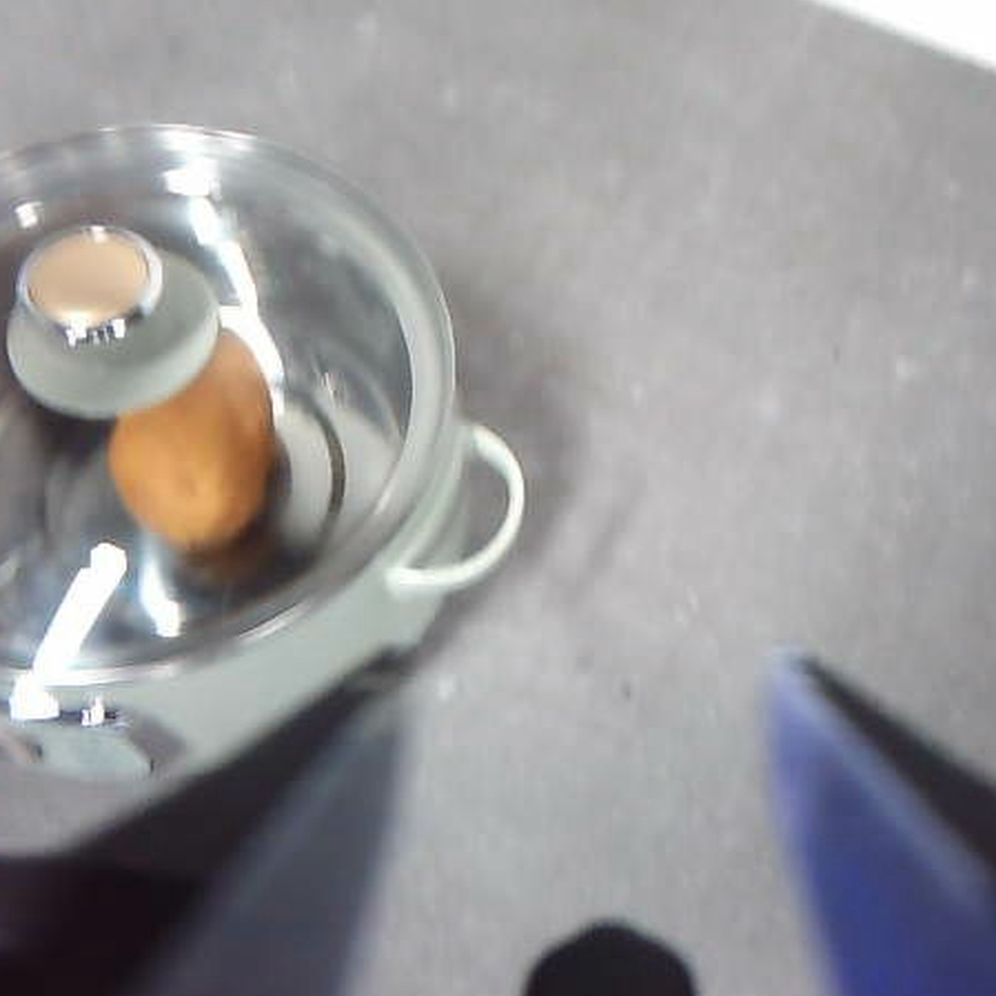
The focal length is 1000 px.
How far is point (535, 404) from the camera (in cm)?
54.8
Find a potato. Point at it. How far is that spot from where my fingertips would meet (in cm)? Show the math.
Where the fingertips would meet: at (593, 669), depth ≈ 13.4 cm
Potato: at (194, 464), depth ≈ 40.3 cm
Forward = object depth - fingertip depth = 40.3 - 13.4 = 26.9 cm
Right of the fingertips ≈ -16.1 cm
Down from the fingertips ≈ -3.0 cm
Distance = √(forward² + right² + down²) = √(26.9² + (-16.1)² + (-3.0)²) = 31.5 cm
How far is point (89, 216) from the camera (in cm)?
42.3
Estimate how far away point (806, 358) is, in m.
0.579
